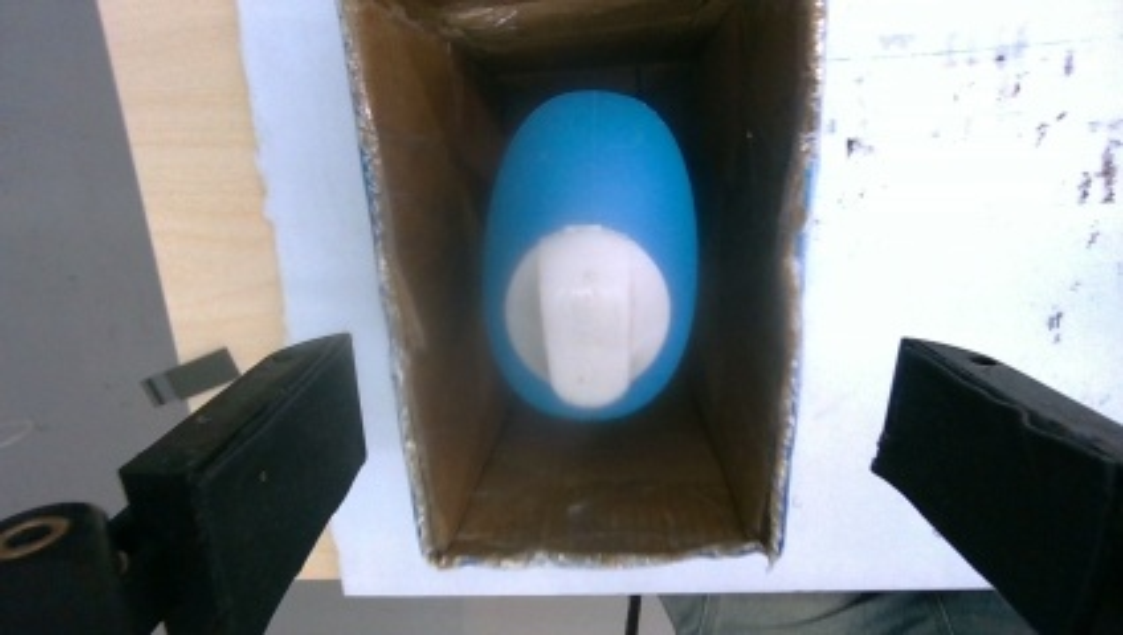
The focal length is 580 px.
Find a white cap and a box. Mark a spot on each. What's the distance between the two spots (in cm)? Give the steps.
White cap: pixel (586, 310), depth ≈ 10.7 cm
Box: pixel (650, 488), depth ≈ 19.5 cm
Offset in the image plane ≈ 6.4 cm
Depth offset = 19.5 - 10.7 = 8.8 cm
Distance = sqrt(offset in the image plane^2 + depth offset^2) = sqrt(6.4^2 + 8.8^2) = 10.9 cm
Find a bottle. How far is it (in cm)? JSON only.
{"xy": [591, 234], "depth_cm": 11.4}
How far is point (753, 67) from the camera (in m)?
0.160
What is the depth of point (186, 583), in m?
0.061
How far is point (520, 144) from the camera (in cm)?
14.4
